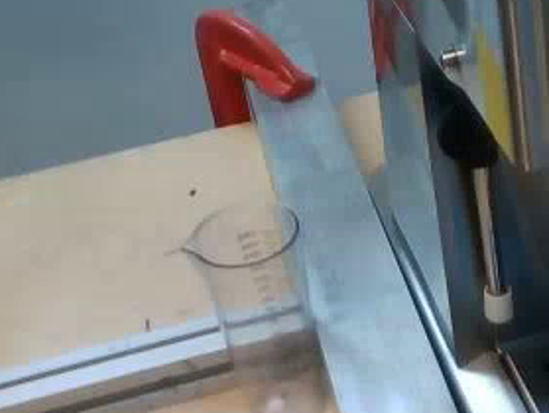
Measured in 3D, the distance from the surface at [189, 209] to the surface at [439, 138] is 33.9 centimetres.
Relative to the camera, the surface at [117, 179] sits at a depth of 84.3 centimetres.
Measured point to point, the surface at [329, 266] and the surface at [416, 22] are 19.7 centimetres apart.
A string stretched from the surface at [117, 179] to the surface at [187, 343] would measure 23.3 centimetres.
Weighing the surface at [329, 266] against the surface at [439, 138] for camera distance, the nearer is the surface at [439, 138].
